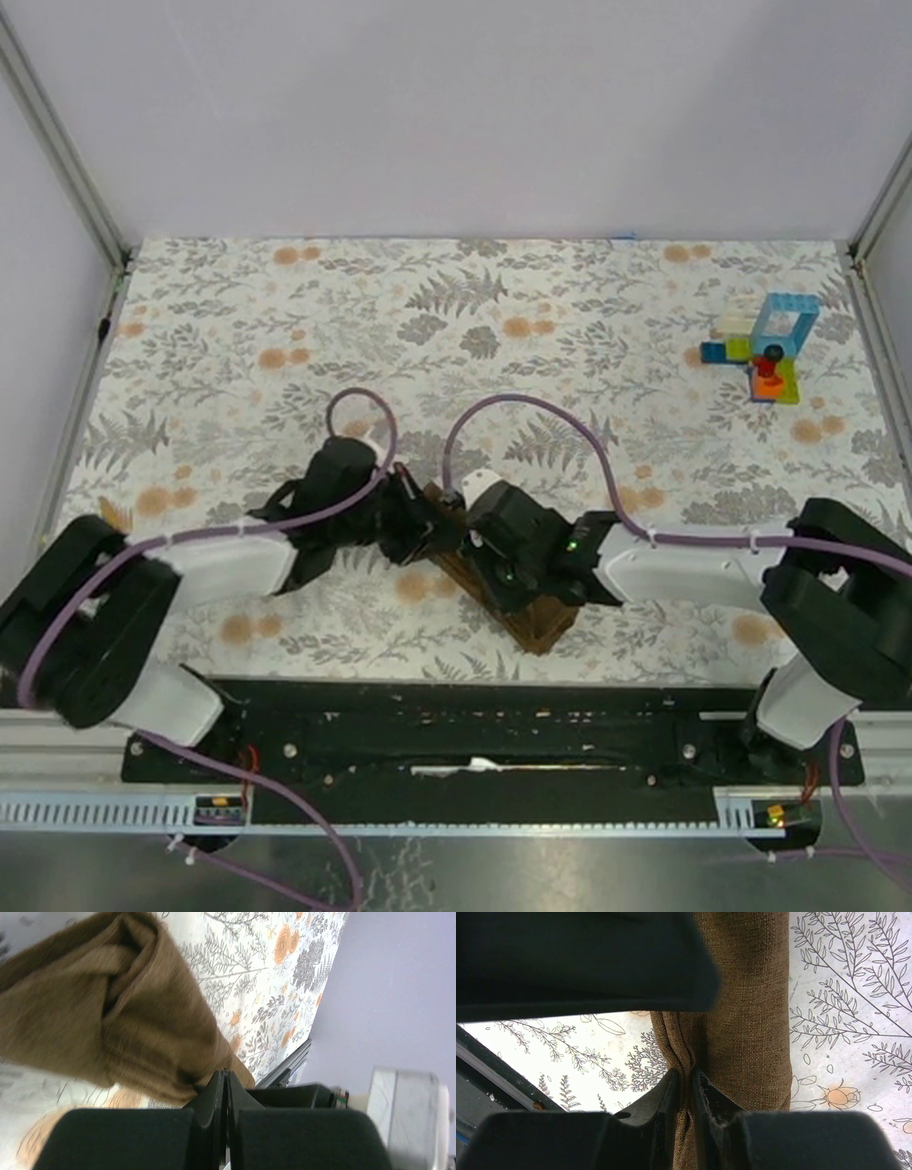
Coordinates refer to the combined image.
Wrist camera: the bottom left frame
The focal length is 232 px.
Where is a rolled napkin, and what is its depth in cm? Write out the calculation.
Position in the image: (134, 1009)
Edge pixels: (30, 1066), (195, 979)
Span in pixels = √((195 - 30)² + (1066 - 979)²) = 187 px
Real span ≈ 9.1 cm
Depth = focal length × real span / span in pixels = 232 × 9.1 / 187 = 11.3 cm
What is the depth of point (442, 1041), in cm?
57.0
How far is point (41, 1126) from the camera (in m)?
0.121
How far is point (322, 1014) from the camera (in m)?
0.713
